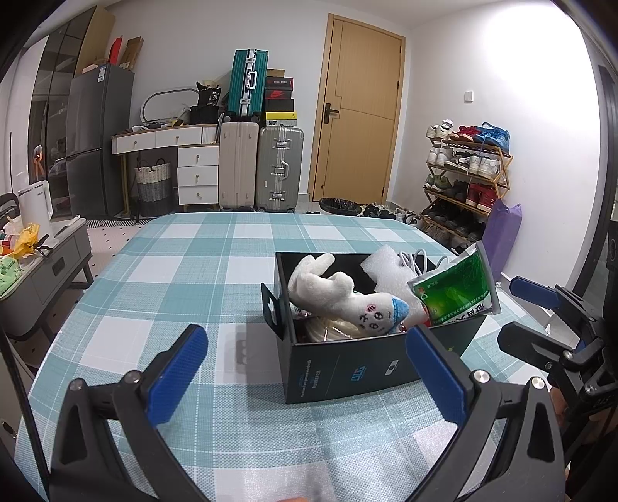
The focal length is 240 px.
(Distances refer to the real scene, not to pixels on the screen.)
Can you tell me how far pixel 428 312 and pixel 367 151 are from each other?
2.491m

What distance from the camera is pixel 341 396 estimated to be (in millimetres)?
166

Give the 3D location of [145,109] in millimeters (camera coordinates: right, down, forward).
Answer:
(-1523, -1378, 1502)

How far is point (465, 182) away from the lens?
4.499 ft

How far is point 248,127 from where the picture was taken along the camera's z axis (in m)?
1.554

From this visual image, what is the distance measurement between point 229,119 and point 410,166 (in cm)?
180.6

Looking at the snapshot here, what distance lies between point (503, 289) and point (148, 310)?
70.31 inches

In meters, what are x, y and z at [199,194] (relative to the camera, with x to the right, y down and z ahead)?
(-0.871, -0.501, 1.722)

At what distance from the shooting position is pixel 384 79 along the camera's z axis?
191.5cm

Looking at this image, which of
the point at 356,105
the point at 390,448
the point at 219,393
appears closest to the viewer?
the point at 390,448

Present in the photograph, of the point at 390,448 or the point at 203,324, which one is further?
the point at 203,324

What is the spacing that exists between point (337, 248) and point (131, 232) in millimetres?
1676

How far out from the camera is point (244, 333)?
222 mm

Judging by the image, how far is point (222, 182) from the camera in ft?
5.637

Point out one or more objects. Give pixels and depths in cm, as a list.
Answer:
- bench [185,278]: 28.9 cm
- black box [348,371]: 14.8 cm

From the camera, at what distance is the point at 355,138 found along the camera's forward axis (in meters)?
2.214

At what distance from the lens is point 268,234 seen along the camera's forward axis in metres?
0.454

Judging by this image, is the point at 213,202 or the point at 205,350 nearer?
the point at 205,350
